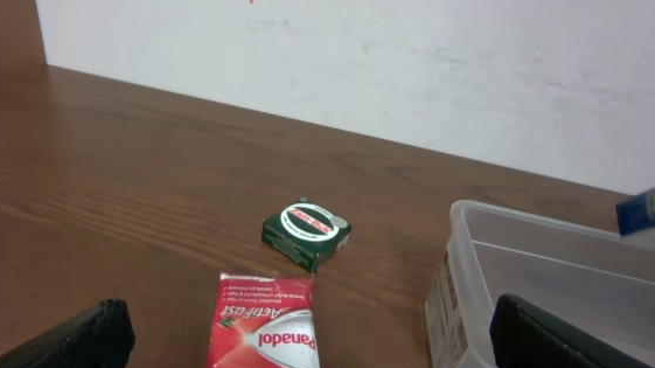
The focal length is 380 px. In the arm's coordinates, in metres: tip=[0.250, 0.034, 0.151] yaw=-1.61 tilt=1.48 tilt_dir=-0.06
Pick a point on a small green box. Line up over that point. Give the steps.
Small green box: at (304, 231)
Going straight down, the gripper lands: below the picture
Gap right in the picture ≈ 0.027 m
Gap up in the picture ≈ 0.206 m
Picture right, in the arm's axes = (cos(yaw), sin(yaw)) = (cos(-1.61), sin(-1.61)) = (-0.039, -0.999)
Picture up, in the arm's axes = (-sin(yaw), cos(yaw)) = (0.999, -0.039)
Move = gap right × picture right + gap up × picture up = 0.027 × (-0.039, -0.999) + 0.206 × (0.999, -0.039) = (0.205, -0.035) m
Goal = tip + move = (0.250, 0.034) + (0.205, -0.035) = (0.455, -0.001) m
Length of the move = √(0.205² + (-0.035)²) = 0.208 m
Lined up before moving (within 0.02 m)? 0.208 ≥ 0.02, so no
